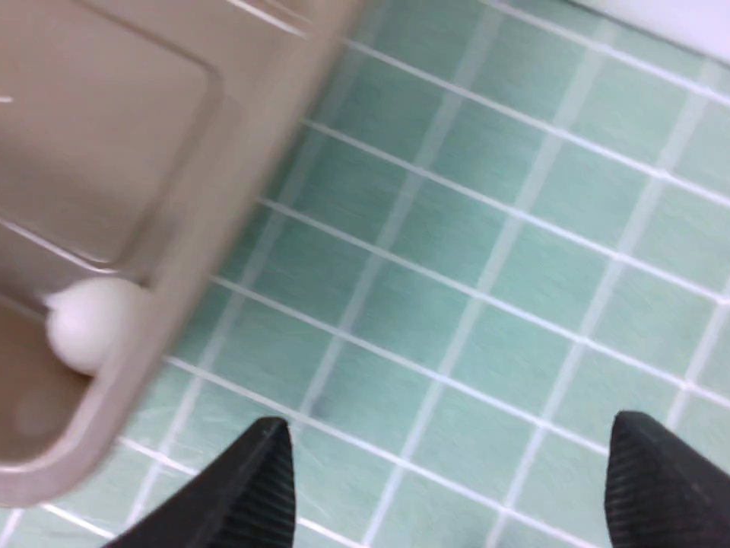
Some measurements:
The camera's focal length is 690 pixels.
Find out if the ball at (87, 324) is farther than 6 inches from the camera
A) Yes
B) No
A
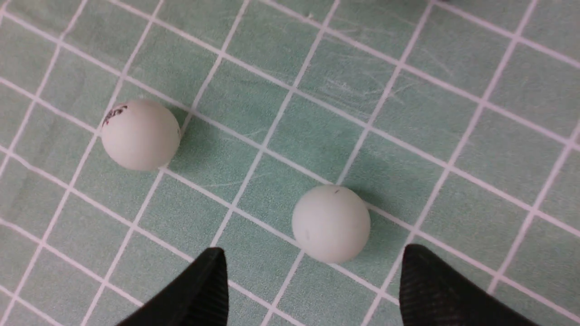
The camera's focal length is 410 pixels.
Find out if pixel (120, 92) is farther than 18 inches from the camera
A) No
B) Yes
A
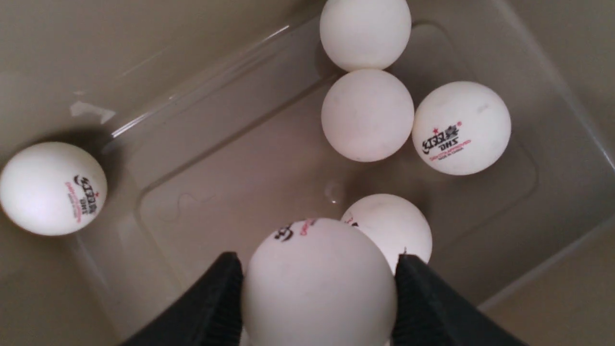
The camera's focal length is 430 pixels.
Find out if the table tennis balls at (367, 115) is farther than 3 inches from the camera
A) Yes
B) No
A
